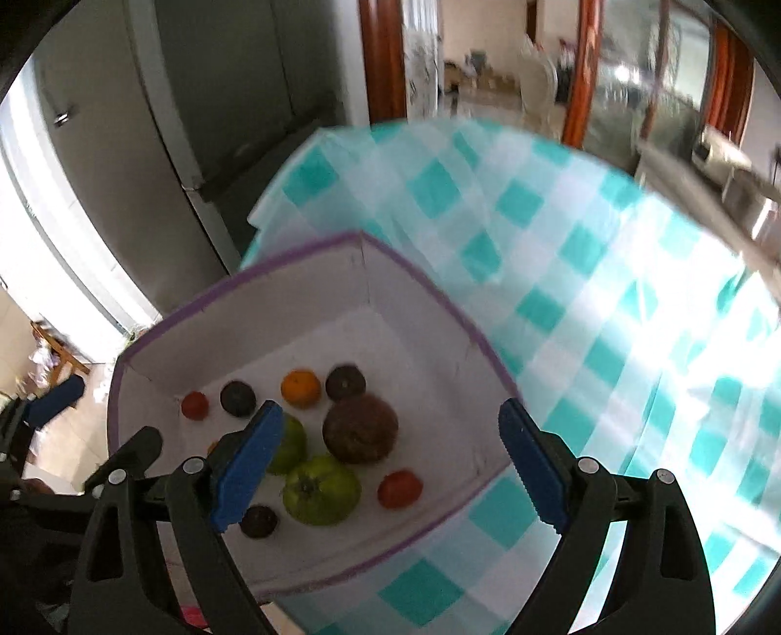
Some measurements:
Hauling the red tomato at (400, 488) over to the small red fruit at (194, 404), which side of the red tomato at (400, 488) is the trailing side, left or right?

right

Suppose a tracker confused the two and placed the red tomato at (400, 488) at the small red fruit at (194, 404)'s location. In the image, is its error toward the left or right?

left

